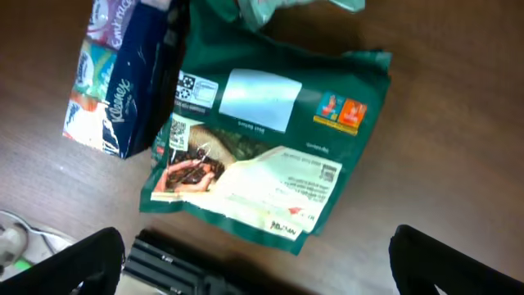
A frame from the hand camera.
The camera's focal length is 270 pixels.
- TCP approach distance the green food pouch seen at 264,135: 14 cm
